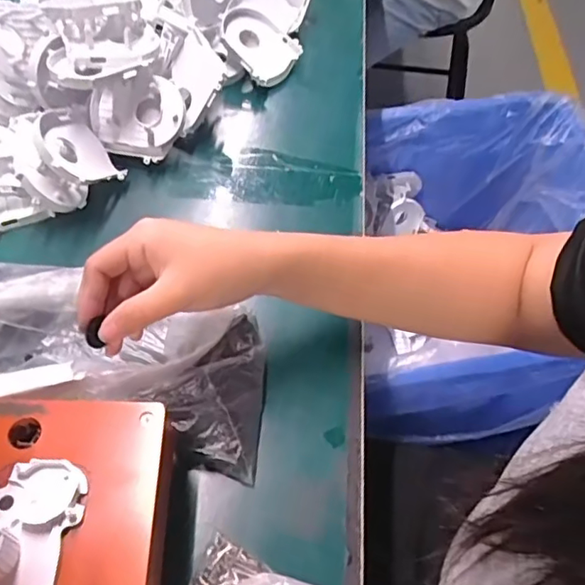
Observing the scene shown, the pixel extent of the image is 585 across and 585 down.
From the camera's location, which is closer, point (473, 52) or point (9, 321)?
point (9, 321)

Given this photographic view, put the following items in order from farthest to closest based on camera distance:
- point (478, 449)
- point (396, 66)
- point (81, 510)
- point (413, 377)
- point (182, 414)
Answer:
point (396, 66), point (478, 449), point (413, 377), point (182, 414), point (81, 510)

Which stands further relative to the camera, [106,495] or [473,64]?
[473,64]

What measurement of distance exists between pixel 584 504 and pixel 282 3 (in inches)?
21.86

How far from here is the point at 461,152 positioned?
33.28 inches

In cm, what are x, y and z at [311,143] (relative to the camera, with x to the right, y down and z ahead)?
(1.7, -14.2, 54.3)

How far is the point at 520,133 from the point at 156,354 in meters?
0.65

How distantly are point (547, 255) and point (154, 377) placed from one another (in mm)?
260

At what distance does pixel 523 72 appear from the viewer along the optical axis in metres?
1.37

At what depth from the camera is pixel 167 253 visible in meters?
0.33

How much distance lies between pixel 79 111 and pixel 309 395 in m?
0.32

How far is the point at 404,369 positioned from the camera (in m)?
0.58

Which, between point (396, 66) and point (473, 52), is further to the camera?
point (396, 66)

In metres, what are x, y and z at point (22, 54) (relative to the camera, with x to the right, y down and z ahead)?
(-0.238, -0.210, 0.484)

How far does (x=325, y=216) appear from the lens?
494mm

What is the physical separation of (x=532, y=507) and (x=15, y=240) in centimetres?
42.4

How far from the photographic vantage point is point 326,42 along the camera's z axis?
24.98 inches

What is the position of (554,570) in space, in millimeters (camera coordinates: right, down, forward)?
(115, 123, 254)

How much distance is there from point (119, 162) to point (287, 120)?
170 mm

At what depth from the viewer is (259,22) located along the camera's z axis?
58.6 centimetres

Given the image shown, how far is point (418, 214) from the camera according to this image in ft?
2.77

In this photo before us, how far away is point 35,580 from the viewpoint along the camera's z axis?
0.842 ft

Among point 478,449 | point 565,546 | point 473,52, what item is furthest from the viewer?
point 473,52
